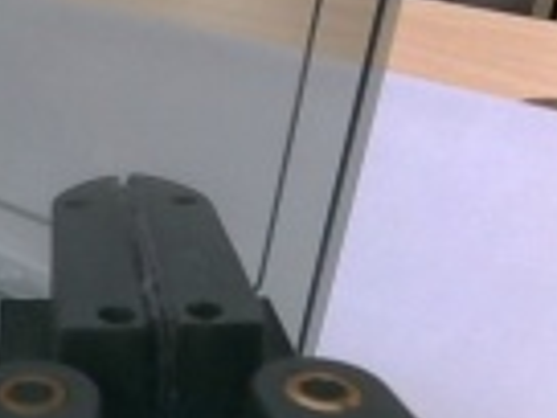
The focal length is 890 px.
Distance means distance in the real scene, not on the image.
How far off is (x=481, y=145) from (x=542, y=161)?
0.018 meters

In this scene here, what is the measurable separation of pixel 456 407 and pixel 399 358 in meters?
0.018

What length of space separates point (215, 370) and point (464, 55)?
13.18 inches

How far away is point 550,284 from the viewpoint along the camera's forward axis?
26.0 cm

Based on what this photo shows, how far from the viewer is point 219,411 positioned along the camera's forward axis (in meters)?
0.080

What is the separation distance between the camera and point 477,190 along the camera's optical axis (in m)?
0.291

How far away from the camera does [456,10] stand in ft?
1.399

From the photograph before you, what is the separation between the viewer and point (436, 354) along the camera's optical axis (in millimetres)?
238

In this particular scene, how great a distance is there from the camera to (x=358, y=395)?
7.5 centimetres

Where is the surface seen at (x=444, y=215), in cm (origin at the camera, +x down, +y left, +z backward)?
(0.2, -4.6, -28.0)

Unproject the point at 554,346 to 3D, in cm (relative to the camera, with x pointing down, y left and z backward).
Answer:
(3.4, -6.5, -24.4)

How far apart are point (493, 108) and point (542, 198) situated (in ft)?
0.158

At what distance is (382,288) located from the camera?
25.4cm

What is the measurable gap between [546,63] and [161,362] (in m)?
0.342

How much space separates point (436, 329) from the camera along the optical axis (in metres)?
0.244

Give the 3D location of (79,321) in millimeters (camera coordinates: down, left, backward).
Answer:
(10, 17, -77)

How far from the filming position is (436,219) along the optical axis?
0.916ft
